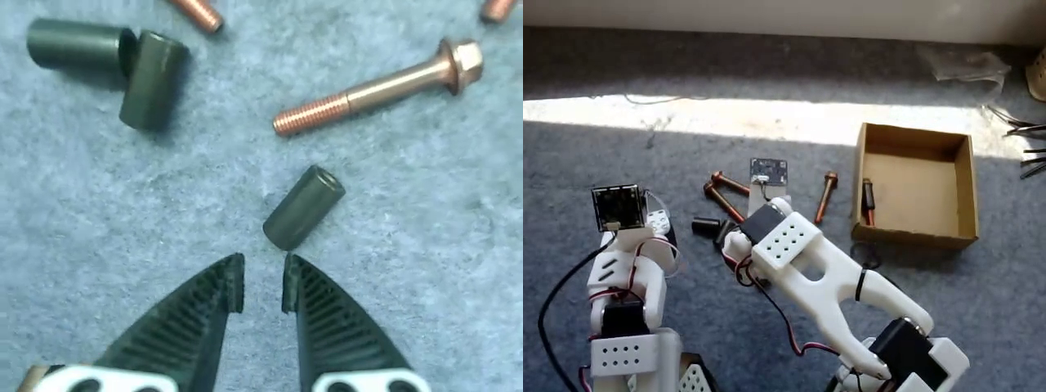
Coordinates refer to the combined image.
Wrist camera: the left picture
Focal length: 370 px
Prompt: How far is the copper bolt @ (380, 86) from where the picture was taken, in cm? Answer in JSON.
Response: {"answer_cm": 13.4}

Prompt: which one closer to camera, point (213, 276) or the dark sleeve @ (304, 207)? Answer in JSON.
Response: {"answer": "point (213, 276)"}

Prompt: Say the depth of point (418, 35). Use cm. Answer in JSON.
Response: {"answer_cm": 13.4}

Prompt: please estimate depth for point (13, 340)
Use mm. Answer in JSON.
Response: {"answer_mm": 201}

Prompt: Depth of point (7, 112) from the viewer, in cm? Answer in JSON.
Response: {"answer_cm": 15.7}

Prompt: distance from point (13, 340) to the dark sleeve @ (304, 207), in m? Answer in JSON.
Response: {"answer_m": 0.180}

